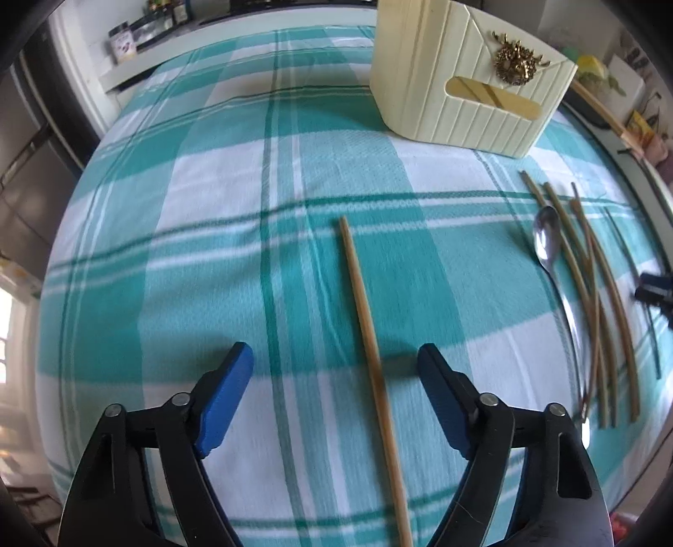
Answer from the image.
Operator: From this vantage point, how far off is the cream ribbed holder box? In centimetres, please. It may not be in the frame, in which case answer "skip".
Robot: 13.3 cm from the camera.
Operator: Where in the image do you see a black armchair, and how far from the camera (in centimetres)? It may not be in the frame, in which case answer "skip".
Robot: skip
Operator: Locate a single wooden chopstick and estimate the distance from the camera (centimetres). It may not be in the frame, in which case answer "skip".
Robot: (364, 303), 12.7 cm
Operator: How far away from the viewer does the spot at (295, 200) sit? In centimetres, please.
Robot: 15.4 cm or so.
